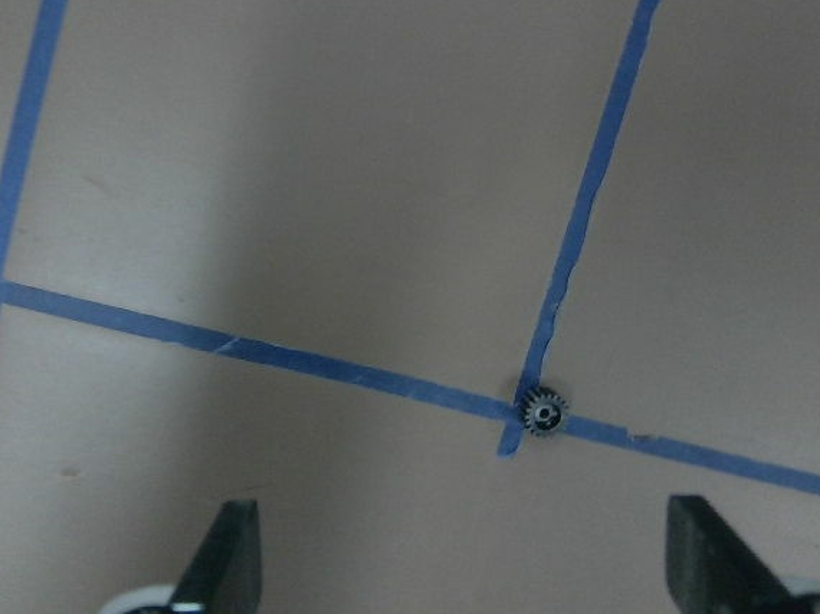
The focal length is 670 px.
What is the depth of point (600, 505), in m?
0.325
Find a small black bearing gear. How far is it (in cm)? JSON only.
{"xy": [544, 409], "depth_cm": 31.1}
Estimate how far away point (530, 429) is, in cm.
31.2
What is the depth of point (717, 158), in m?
0.309
